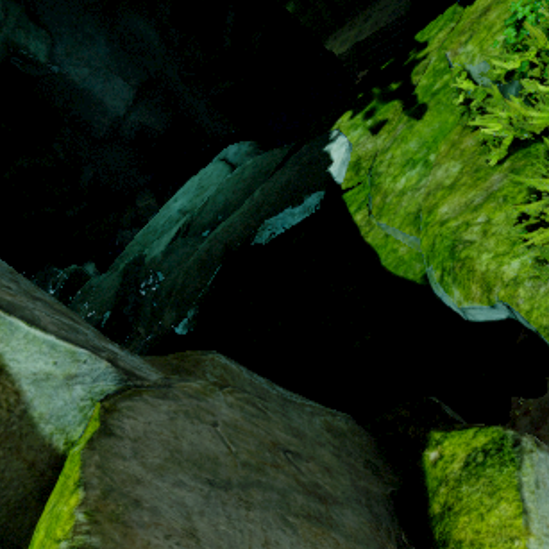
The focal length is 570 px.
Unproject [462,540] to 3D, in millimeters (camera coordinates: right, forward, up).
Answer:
(775, 2295, -1112)

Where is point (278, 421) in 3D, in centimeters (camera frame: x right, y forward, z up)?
(1, 310, -82)

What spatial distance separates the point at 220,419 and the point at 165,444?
0.53m

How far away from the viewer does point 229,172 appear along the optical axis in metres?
15.4

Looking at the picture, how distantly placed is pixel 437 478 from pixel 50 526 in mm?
1772

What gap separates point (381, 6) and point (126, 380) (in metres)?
35.0

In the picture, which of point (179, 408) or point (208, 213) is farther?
point (208, 213)

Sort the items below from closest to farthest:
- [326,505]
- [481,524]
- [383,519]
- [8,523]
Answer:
[8,523] → [481,524] → [326,505] → [383,519]

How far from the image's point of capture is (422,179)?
283 inches

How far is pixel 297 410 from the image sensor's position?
3.45m

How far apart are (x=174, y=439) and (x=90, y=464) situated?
50cm

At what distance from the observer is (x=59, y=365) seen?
2381 millimetres

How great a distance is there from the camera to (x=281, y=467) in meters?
2.64

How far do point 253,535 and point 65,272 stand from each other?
51.6 feet

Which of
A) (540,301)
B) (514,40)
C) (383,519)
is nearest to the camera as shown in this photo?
(383,519)

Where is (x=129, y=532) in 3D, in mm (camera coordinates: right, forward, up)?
(-429, 1583, -762)

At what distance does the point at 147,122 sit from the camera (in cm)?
2429

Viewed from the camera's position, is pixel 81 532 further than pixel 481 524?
No

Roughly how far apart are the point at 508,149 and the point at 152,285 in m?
8.82

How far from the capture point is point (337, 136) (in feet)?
33.6

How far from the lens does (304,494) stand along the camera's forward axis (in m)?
2.52

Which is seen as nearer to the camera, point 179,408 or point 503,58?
point 179,408

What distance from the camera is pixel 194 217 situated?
14.1 metres
